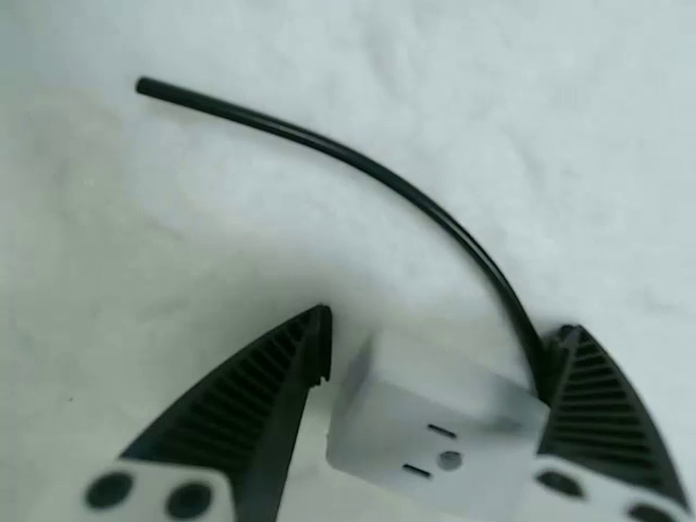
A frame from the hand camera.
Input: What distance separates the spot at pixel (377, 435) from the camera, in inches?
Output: 4.3
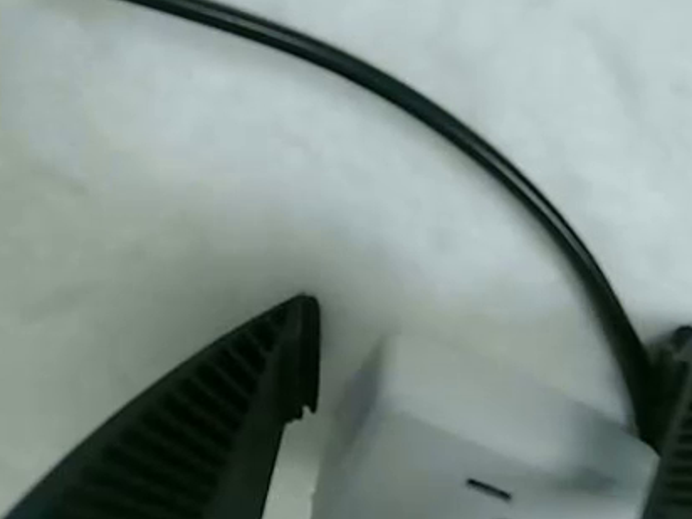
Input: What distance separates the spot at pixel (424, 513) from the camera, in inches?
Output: 4.4
